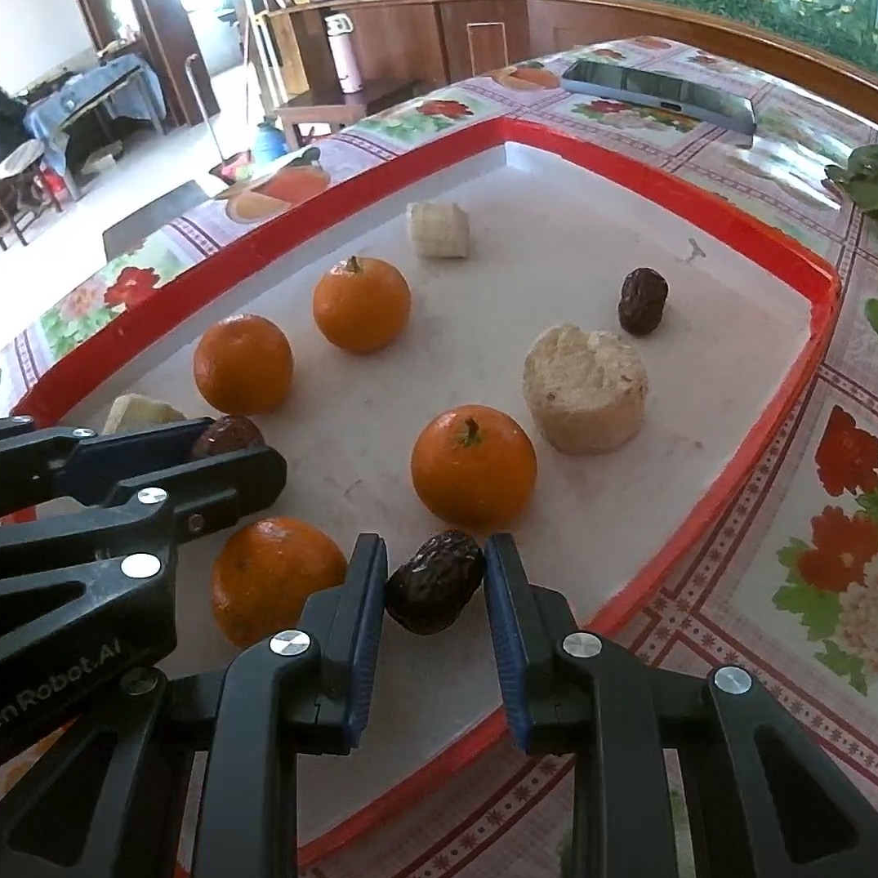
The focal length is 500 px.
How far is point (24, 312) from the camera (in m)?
1.756
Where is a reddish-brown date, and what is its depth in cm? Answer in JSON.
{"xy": [226, 437], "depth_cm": 13.8}
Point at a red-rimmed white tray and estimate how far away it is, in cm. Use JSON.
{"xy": [677, 461], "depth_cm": 14.2}
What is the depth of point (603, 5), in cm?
84.9
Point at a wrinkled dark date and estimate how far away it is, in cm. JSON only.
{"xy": [434, 585], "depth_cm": 11.0}
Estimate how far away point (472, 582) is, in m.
0.113
